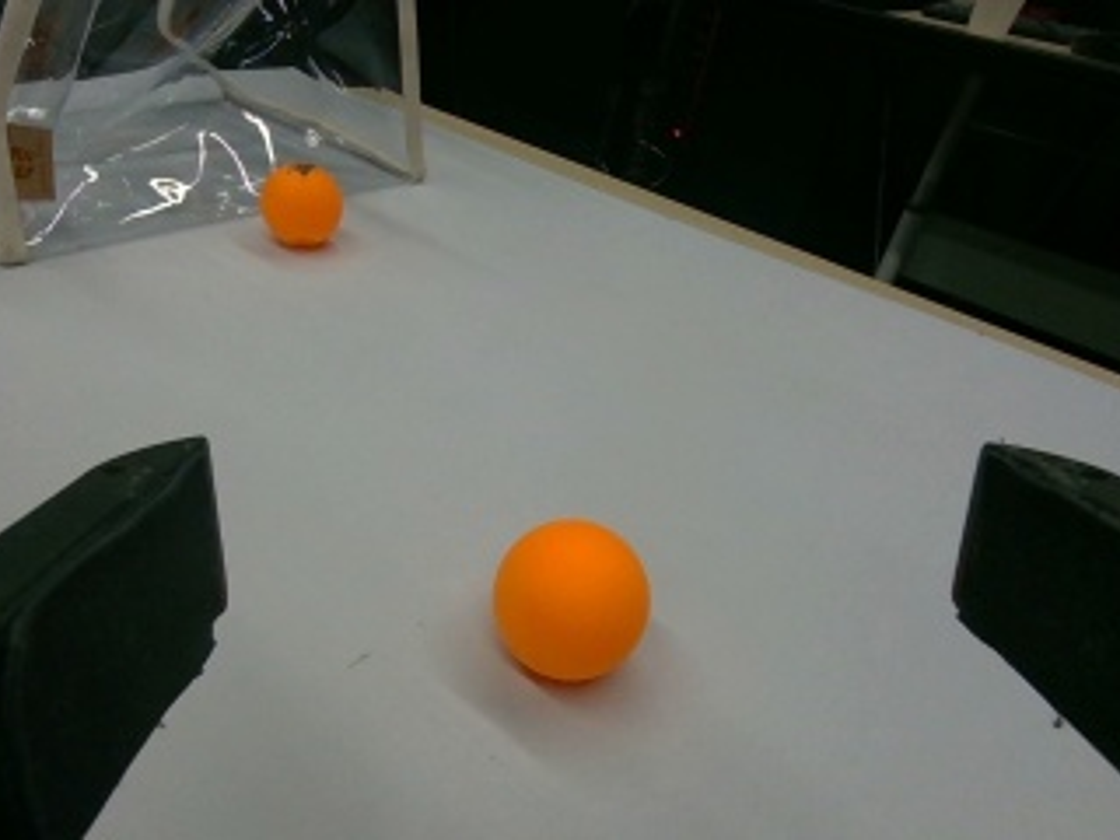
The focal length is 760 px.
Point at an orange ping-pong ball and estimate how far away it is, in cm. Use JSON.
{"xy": [568, 579], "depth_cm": 18.0}
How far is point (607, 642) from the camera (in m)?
0.181
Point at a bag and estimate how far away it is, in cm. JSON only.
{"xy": [85, 159], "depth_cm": 43.9}
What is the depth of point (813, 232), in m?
1.758
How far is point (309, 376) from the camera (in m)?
0.294
